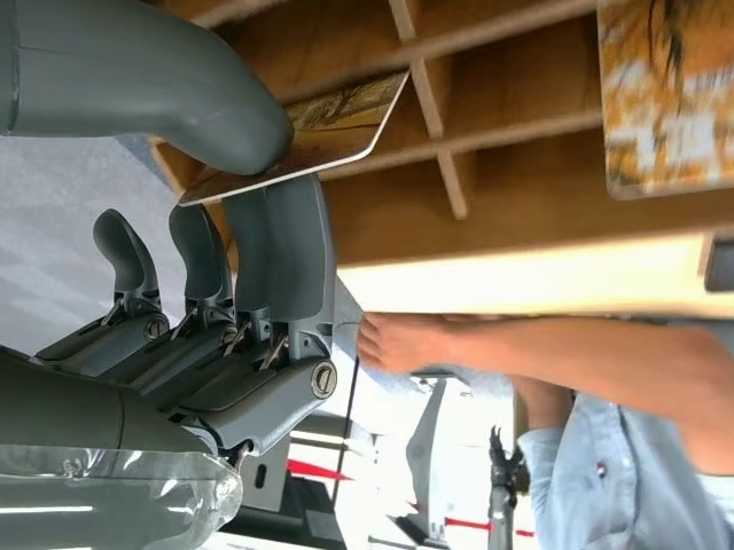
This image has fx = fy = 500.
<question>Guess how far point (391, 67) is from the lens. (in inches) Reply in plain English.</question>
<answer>The z-distance from the camera to point (391, 67) is 5.0in.</answer>
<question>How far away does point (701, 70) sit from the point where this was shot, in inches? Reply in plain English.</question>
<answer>The z-distance from the camera to point (701, 70) is 4.5in.</answer>
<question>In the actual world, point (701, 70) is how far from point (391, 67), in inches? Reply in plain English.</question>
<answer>Between point (701, 70) and point (391, 67), the distance is 2.7in.</answer>
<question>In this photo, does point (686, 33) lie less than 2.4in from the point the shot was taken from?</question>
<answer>nope</answer>
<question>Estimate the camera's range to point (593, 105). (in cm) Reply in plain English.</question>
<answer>From the lens, point (593, 105) is about 12.2cm away.</answer>
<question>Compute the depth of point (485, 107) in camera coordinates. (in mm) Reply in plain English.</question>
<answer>Along the camera's viewing axis, point (485, 107) is 135mm out.</answer>
